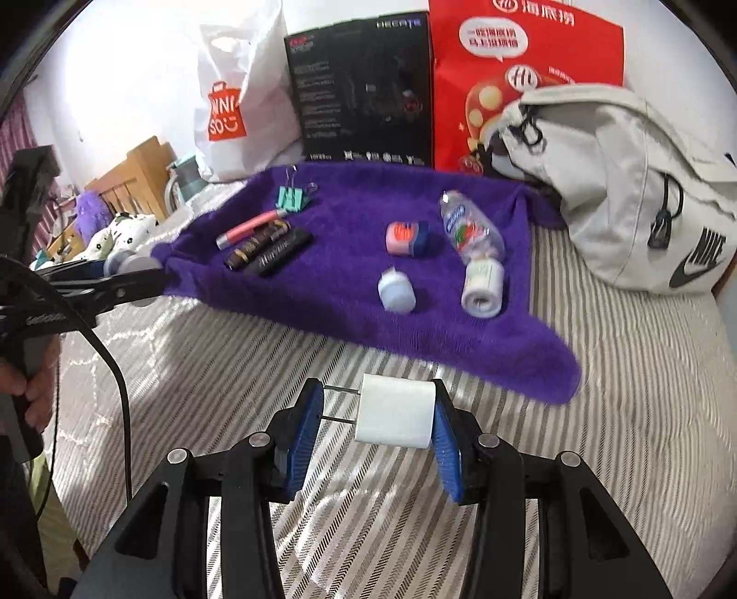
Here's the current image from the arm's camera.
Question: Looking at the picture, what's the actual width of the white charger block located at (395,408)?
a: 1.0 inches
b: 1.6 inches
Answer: a

